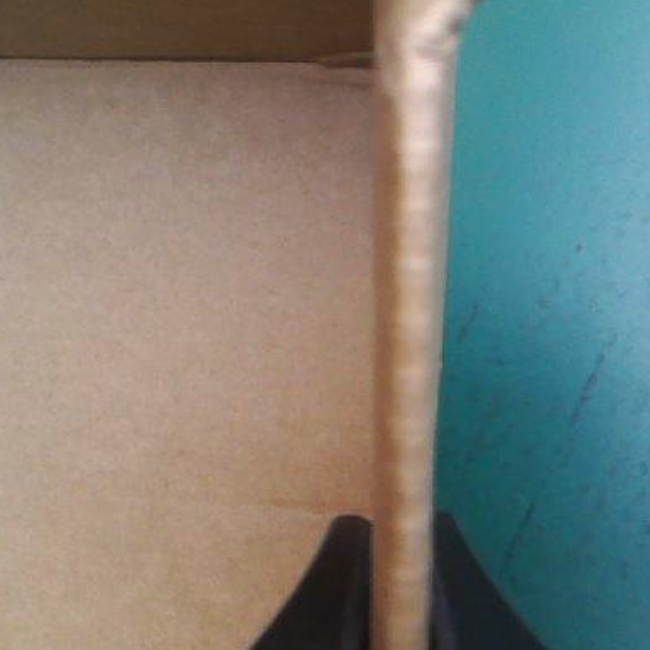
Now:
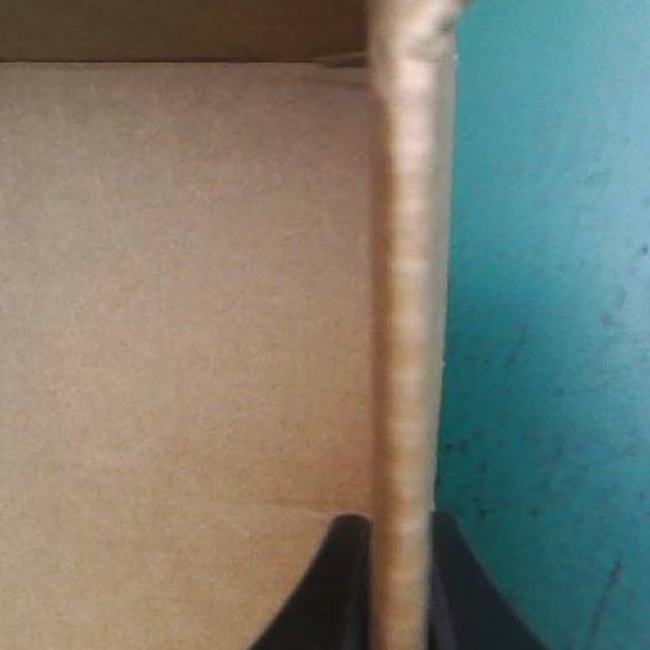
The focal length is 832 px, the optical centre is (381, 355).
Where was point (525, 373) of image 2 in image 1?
[473, 343]
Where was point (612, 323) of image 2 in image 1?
[547, 305]
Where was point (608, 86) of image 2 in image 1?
[561, 107]
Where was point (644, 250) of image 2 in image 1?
[578, 246]
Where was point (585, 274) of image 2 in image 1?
[528, 263]
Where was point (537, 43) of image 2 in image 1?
[506, 66]
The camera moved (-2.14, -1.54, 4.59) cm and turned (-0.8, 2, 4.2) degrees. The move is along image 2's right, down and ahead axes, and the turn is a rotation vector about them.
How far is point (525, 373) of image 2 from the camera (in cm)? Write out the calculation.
In image 1: (473, 343)
Lens distortion: small
With the camera's turn undone = (473, 343) rotated by (0.8, -2, -4.2) degrees = (442, 326)
Shift in x = 442 − 525 = -83 px
Pixels from centre = 442 − 381 = 61 px
Depth = (focal length × move right − pixels from centre × move ahead) ÷ shift = (832 × (-2.14) − 61 × 4.59) ÷ (-83) = (-1780.48 − 279.99) ÷ (-83) = -2060.47 ÷ (-83) = 24.8 cm
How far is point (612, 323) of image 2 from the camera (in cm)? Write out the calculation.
In image 1: (547, 305)
Lens distortion: small
With the camera's turn undone = (547, 305) rotated by (0.8, -2, -4.2) degrees = (513, 283)
Shift in x = 513 − 612 = -99 px
Pixels from centre = 513 − 381 = 132 px
Depth = (focal length × move right − pixels from centre × move ahead) ÷ shift = (832 × (-2.14) − 132 × 4.59) ÷ (-99) = (-1780.48 − 605.88) ÷ (-99) = -2386.36 ÷ (-99) = 24.1 cm
